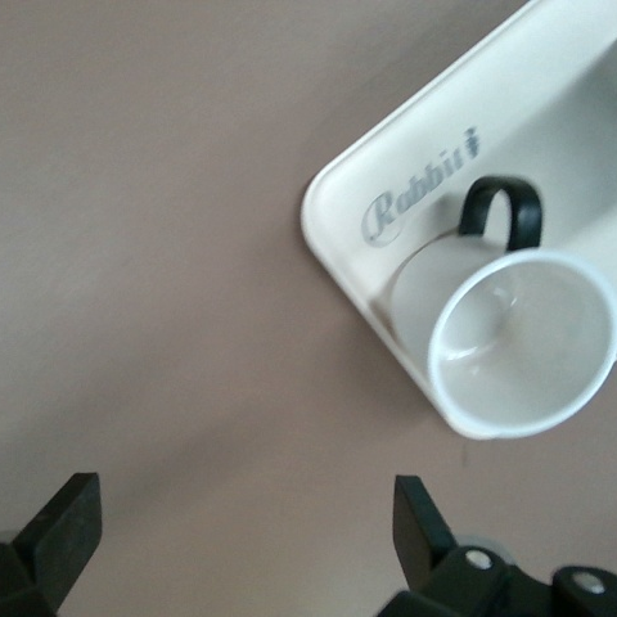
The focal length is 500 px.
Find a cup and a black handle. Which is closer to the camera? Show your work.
Cup: pixel (509, 328), depth ≈ 32.5 cm
Black handle: pixel (526, 208), depth ≈ 23.2 cm
Compare the depths: 23.2 < 32.5
Closer: black handle
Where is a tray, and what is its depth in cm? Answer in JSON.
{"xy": [544, 106], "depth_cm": 29.0}
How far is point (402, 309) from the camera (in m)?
0.291
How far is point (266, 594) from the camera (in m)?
0.389
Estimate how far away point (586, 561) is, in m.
0.398
